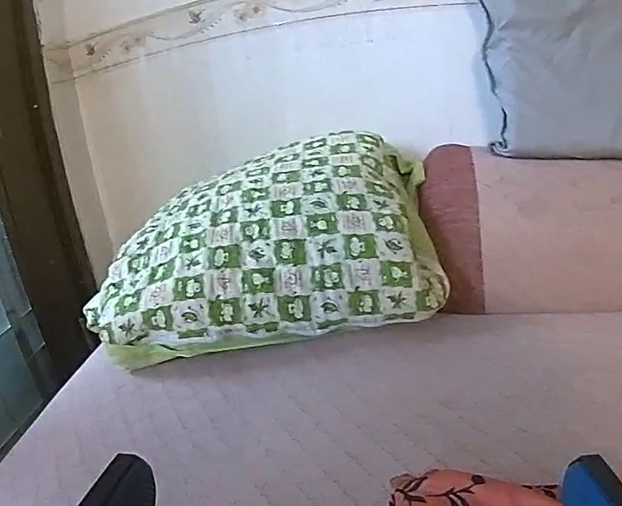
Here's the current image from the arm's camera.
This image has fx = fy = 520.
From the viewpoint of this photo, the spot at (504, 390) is 583 millimetres away.
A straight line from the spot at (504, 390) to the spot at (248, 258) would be 377 millimetres long.
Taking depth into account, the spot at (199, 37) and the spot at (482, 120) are 630 millimetres apart.
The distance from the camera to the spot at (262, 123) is 1108 millimetres.
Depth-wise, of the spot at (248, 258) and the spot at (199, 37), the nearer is the spot at (248, 258).
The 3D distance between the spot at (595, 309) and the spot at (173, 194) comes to 946 millimetres.
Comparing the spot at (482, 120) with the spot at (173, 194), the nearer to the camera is the spot at (482, 120).
